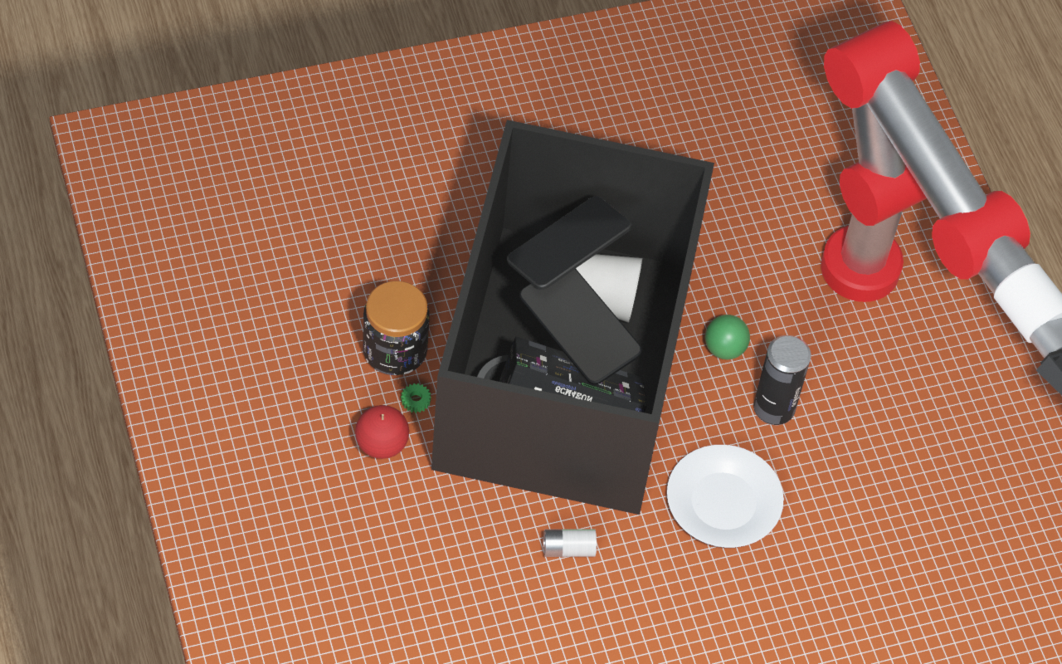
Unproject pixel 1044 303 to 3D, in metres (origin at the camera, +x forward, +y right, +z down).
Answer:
(3.081, 0.593, -0.033)

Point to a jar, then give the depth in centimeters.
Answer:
(396, 328), 324.1 centimeters

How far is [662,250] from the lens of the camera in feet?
11.22

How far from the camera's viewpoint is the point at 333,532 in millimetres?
3203

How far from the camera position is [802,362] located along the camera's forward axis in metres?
3.22

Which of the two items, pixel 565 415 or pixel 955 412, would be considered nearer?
pixel 565 415

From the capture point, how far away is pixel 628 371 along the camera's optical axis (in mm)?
3348

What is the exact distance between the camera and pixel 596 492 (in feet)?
10.56

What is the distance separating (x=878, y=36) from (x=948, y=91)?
161.8cm

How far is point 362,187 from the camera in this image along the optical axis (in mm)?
3476

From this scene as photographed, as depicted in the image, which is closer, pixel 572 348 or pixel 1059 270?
pixel 572 348

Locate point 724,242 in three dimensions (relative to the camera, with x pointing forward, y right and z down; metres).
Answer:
(3.467, 0.252, -0.116)

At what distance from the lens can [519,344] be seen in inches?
126.74

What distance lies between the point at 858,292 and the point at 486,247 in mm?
499

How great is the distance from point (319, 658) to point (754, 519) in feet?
1.82

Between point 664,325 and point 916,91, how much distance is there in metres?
0.46

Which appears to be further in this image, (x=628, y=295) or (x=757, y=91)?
(x=757, y=91)

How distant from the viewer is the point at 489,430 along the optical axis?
124.00 inches

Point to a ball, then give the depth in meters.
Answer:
(727,337), 3.327 meters
